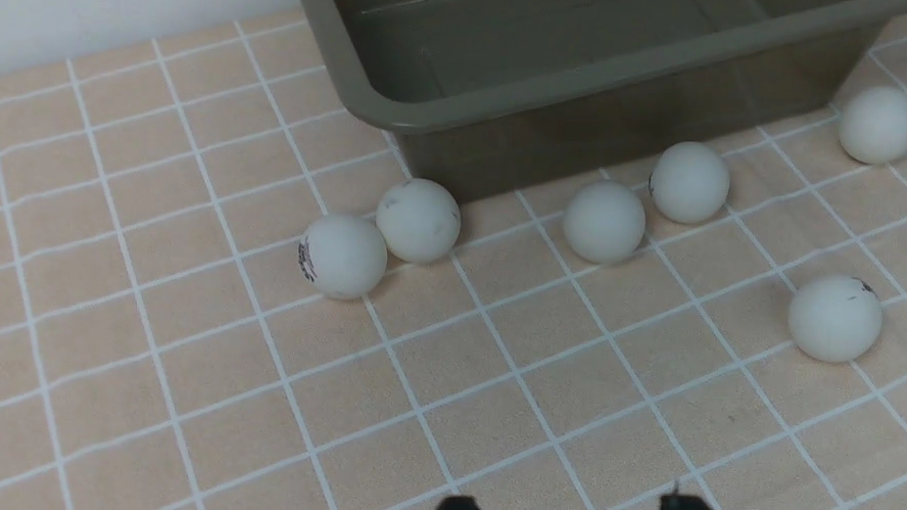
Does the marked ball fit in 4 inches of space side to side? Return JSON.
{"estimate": true}

